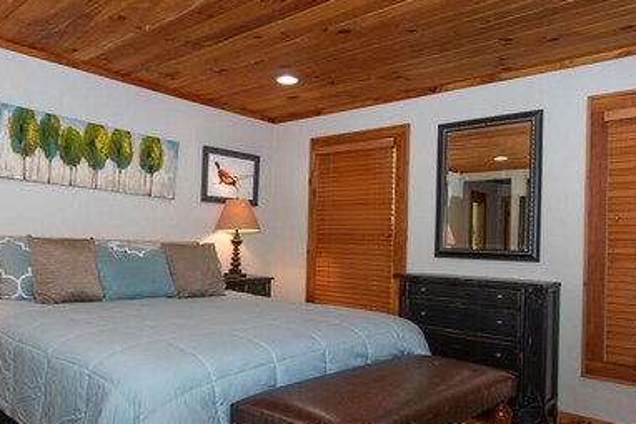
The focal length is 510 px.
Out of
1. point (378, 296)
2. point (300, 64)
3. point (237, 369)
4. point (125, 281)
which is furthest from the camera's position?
point (378, 296)

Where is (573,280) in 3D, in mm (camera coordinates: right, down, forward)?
(1639, 452, 3559)

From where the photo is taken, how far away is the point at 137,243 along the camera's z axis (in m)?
3.66

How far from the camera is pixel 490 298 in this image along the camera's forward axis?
348 centimetres

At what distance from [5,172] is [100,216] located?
2.45ft

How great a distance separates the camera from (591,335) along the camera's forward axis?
11.4 ft

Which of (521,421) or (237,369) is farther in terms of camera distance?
(521,421)

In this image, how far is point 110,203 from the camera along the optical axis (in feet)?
12.5

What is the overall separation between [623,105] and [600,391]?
179 centimetres

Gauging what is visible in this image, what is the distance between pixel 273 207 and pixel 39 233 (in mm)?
2437

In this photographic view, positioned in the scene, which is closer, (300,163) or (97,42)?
(97,42)

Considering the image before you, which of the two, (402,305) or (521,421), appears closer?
(521,421)

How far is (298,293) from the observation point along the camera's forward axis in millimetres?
5003

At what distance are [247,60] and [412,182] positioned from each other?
169cm

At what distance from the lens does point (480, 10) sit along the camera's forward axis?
2868mm

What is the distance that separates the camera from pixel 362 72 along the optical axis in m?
3.88

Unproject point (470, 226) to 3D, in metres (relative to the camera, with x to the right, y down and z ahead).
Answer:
(1.12, 0.12, 4.02)

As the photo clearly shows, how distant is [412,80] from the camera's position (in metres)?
4.10

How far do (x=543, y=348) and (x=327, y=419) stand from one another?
2.22 m

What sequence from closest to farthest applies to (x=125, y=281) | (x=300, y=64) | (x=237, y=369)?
(x=237, y=369), (x=125, y=281), (x=300, y=64)

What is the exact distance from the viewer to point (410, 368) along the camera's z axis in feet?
7.24

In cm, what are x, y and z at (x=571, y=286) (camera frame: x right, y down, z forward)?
(163, 50, 356)

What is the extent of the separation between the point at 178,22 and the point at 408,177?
2267mm
